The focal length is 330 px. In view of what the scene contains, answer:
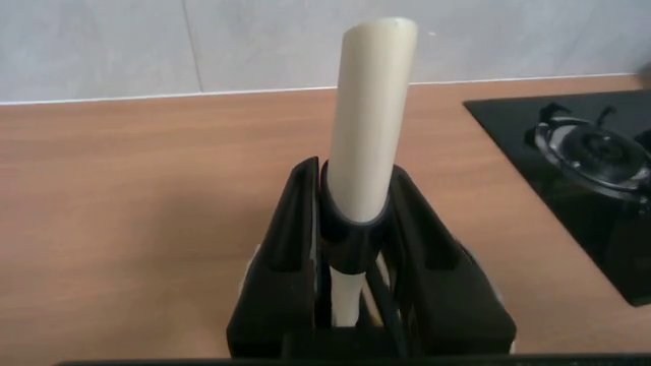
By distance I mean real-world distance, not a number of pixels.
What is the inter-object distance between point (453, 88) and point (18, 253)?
0.740m

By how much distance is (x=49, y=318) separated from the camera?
1.080ft

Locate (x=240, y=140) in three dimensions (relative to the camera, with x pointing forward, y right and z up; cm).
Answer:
(54.3, -13.6, 7.7)

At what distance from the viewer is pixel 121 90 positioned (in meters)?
0.596

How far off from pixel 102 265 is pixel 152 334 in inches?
4.20

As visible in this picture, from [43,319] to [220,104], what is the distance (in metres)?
0.410

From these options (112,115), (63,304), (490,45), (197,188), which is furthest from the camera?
(490,45)

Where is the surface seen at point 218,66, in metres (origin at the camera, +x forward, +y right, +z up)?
(0.614, -0.196, 0.226)

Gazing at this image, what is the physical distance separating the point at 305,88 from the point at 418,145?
0.954 ft

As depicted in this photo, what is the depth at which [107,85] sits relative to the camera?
58.5 centimetres

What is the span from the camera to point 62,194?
16.89 inches

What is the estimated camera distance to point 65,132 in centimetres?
50.5

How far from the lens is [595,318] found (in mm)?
322

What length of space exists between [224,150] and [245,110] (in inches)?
4.45

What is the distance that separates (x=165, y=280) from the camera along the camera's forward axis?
0.372 metres

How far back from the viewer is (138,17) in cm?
52.0

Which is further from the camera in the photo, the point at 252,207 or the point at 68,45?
the point at 68,45

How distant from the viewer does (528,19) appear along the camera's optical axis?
667mm

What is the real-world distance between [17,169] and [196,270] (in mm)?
305

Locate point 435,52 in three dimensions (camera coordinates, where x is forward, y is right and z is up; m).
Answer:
(0.667, 0.230, 0.275)

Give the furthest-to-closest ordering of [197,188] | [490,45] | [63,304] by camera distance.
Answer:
1. [490,45]
2. [197,188]
3. [63,304]

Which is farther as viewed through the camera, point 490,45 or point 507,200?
point 490,45

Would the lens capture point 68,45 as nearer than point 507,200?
No
